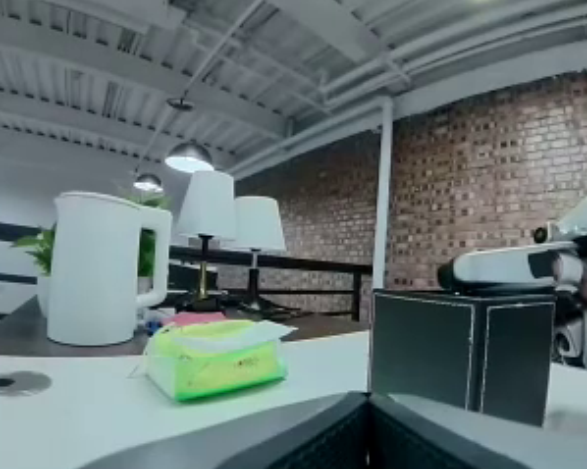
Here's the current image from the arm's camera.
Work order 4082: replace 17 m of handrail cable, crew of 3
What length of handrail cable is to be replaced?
17 m
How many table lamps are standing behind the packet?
Two
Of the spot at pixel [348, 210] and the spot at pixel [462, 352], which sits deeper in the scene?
The spot at pixel [348, 210].
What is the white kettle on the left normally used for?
Boiling water
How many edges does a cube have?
Twelve
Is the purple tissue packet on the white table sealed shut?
The packet on the white table is bright green, not purple, and a white tissue is sticking out of it.
